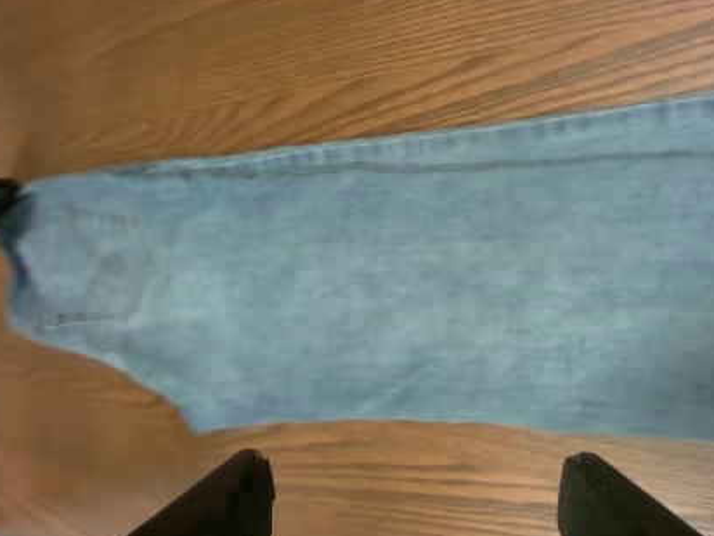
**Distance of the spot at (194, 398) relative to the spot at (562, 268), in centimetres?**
39.1 cm

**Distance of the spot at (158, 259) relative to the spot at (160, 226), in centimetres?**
3.4 cm

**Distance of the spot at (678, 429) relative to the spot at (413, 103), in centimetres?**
27.5 cm

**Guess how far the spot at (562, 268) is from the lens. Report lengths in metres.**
0.345 m

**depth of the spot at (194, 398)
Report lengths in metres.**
0.574 m

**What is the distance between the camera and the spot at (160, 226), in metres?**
0.590 m

